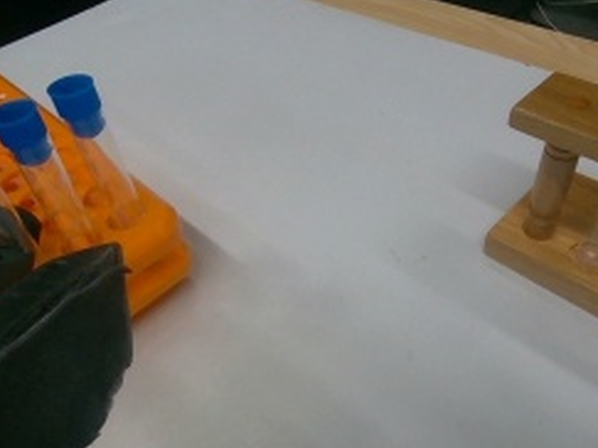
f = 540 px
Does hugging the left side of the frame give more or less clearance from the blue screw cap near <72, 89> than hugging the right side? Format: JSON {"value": "less"}
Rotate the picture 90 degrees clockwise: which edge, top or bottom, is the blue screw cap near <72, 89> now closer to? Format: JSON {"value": "top"}
